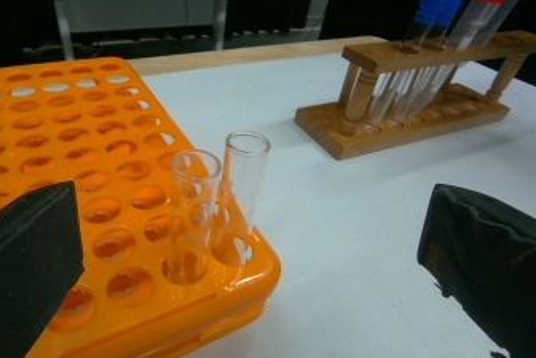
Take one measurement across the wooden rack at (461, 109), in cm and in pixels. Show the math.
Real size ≈ 23.7 cm
Opposite edges: (295, 115), (523, 58)
Size in the image = √((523 − 295)² + (115 − 58)²) = 235 px
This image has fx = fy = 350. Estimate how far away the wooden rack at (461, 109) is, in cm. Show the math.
Depth = focal length × real size ÷ size in the image = 350 × 23.7 ÷ 235 = 35.3 cm
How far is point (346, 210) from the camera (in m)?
0.248
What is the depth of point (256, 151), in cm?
12.6
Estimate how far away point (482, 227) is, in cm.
6.7
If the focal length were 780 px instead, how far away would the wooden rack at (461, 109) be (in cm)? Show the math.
Depth = focal length × real size ÷ size in the image = 780 × 23.7 ÷ 235 = 78.7 cm
